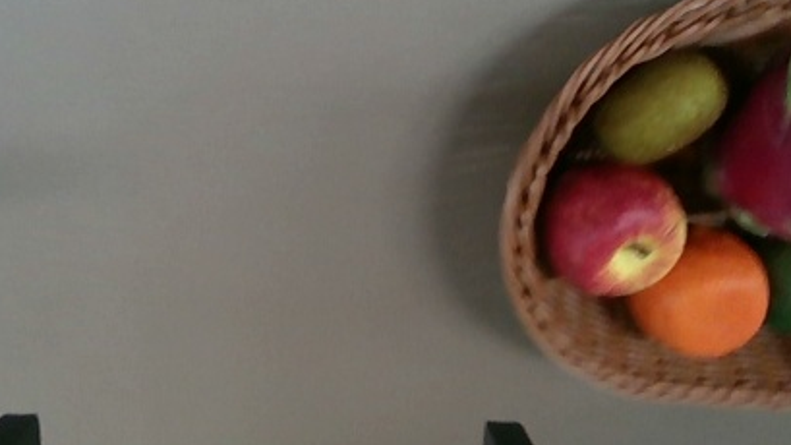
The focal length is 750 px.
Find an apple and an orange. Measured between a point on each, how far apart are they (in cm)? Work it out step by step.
Apple: at (615, 219), depth ≈ 38.1 cm
Orange: at (704, 308), depth ≈ 40.2 cm
Difference across the image ≈ 7.5 cm
Depth difference = 40.2 - 38.1 = 2.1 cm
Distance = √(difference across the image² + depth difference²) = √(7.5² + 2.1²) = 7.8 cm
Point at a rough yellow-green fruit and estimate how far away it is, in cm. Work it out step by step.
Position in the image: (675, 95)
Edges: (637, 67), (683, 145)
Size in pixels = √((683 - 637)² + (145 - 67)²) = 91 px
Actual size ≈ 4.6 cm
Distance from the camera = focal length · actual size / size in pixels = 750 · 4.6 / 91 = 37.9 cm
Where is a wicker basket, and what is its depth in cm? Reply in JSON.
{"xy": [588, 335], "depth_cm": 44.3}
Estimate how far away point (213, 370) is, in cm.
50.3
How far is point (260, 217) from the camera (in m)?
0.46
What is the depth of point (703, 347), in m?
0.41
